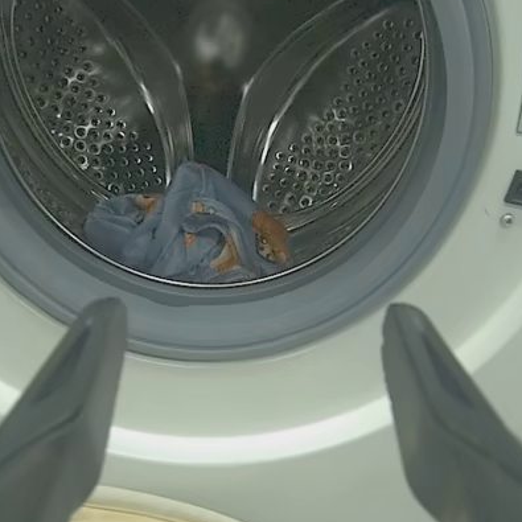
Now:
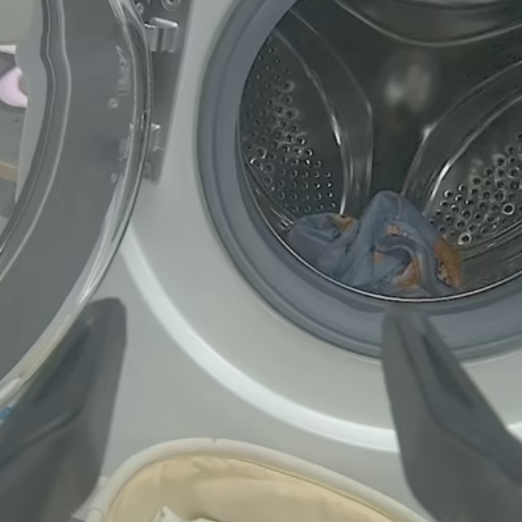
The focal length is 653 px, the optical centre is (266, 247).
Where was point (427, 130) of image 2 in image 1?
[246, 86]
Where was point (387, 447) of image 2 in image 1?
[216, 458]
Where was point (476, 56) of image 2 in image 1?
[288, 0]
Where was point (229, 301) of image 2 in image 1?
[1, 318]
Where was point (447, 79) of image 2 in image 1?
[261, 28]
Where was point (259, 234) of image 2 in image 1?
[26, 233]
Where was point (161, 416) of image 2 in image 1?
out of view
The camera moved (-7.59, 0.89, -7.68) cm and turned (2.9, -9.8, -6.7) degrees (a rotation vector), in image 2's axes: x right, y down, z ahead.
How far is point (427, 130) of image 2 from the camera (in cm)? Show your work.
Match in image 1: (246, 86)
Lens distortion: small
Without the rotation = (246, 86) rotated by (-2.9, 9.8, 6.7) degrees = (375, 124)
Disparity in x = 375 - 427 = -52 px
Pixels from centre = 375 - 266 = 109 px
Depth = (focal length * move right - pixels from centre * move ahead) / disparity = (653 * (-7.59) - 109 * (-7.68)) / (-52) = (-4956.27 - (-837.12)) / (-52) = -4119.15 / (-52) = 79.2 cm
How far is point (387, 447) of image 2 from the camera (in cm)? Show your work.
Match in image 1: (216, 458)
Lens distortion: small
Without the rotation = (216, 458) rotated by (-2.9, 9.8, 6.7) degrees = (301, 494)
Disparity in x = 301 - 387 = -86 px
Pixels from centre = 301 - 266 = 35 px
Depth = (focal length * move right - pixels from centre * move ahead) / disparity = (653 * (-7.59) - 35 * (-7.68)) / (-86) = (-4956.27 - (-268.8)) / (-86) = -4687.47 / (-86) = 54.5 cm
